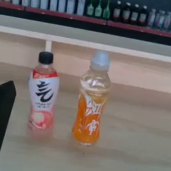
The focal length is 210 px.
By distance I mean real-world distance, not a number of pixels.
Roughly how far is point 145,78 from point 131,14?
4.860 ft

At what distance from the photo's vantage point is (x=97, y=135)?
477 millimetres

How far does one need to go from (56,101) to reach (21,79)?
0.162 metres

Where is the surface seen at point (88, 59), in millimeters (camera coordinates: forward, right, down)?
(754, 10, -90)

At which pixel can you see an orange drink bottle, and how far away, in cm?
(92, 100), 41.4 cm

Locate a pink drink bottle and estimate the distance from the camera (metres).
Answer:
(43, 93), 0.409 metres

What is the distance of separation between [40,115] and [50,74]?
0.315 feet

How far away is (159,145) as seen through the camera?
0.547m

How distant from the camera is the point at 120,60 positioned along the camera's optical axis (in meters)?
0.730

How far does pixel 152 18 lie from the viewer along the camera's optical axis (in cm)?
207.6

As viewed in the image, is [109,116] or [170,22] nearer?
[109,116]

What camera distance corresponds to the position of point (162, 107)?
69.3 centimetres

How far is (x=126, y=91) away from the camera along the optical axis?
2.412 feet

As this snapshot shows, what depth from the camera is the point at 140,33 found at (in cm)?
218.2

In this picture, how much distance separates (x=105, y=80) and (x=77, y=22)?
190.5cm

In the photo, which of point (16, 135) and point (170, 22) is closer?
point (16, 135)

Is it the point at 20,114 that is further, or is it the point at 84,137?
the point at 20,114

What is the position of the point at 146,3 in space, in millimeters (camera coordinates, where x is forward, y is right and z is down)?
(2151, 605, -808)

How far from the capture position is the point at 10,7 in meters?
2.138
